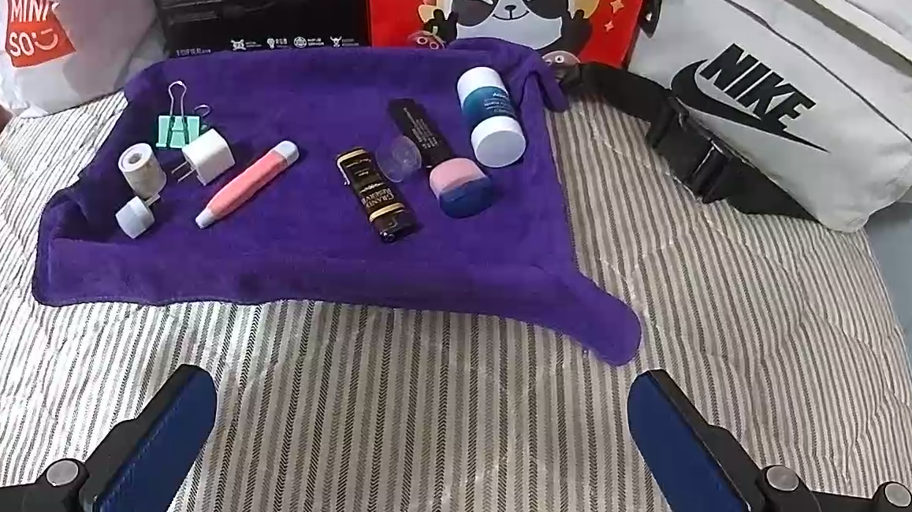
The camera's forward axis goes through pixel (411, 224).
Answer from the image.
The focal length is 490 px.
1. Where is the blue-and-white bottle located with respect to the camera? Answer as x, y, z in centimeters, with axes x right, y down, z forward.
(4.5, -7.8, 31.9)
2. so where's the white Nike pouch relative to the camera? x, y, z please, in centimeters, axes x right, y down, z forward.
(27.9, -11.5, 26.5)
